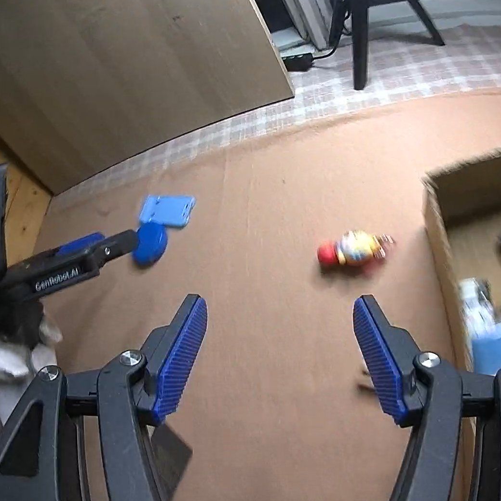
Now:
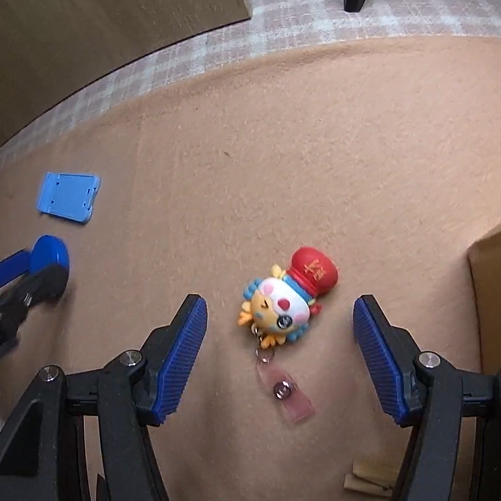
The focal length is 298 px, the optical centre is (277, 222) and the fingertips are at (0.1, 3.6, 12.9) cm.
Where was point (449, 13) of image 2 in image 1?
[423, 81]
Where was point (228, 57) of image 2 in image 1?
[281, 124]
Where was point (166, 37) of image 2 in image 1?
[237, 108]
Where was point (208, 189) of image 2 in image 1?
[271, 203]
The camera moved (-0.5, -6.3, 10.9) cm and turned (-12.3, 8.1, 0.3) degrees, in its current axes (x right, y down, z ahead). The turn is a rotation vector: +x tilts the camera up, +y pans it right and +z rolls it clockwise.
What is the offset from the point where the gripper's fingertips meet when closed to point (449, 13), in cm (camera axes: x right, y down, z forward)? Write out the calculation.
Match in image 1: (423, 81)
Lens distortion: too large to triangulate
Depth by eye ≈ 16.5 cm
Right of the camera ≈ 13.7 cm
Down from the camera ≈ -16.8 cm
Offset = (right, down, depth) − fingertips = (13.7, -16.8, 16.5) − (0.1, 3.6, 12.9) = (13.6, -20.4, 3.6) cm
Between the fingers? no
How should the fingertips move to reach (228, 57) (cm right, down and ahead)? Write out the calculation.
Match in image 1: (281, 124)
Lens distortion: too large to triangulate
Depth by eye ≈ 20.1 cm
Right of the camera ≈ -3.8 cm
Down from the camera ≈ -12.6 cm
Offset = (right, down, depth) − fingertips = (-3.8, -12.6, 20.1) − (0.1, 3.6, 12.9) = (-3.9, -16.2, 7.2) cm
Between the fingers? no
